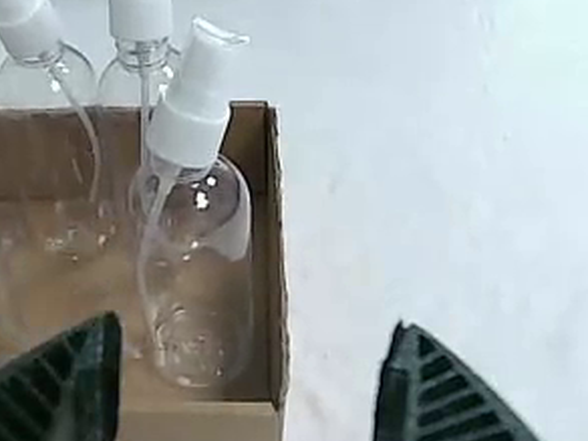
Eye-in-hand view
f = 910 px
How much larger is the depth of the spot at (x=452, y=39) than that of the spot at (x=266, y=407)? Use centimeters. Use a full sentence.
With the spot at (x=266, y=407) set to zero depth, the spot at (x=452, y=39) sits at 21.5 cm.

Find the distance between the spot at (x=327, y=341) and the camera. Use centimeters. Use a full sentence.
In camera coordinates, the spot at (x=327, y=341) has a depth of 35.6 cm.

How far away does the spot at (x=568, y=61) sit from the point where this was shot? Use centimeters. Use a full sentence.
Seen from the camera, the spot at (x=568, y=61) lies at a depth of 47.6 cm.

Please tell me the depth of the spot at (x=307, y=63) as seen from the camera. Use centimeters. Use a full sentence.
The distance from the camera to the spot at (x=307, y=63) is 47.8 cm.

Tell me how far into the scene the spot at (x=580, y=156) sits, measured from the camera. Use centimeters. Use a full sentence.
The camera's distance to the spot at (x=580, y=156) comes out to 42.8 cm.

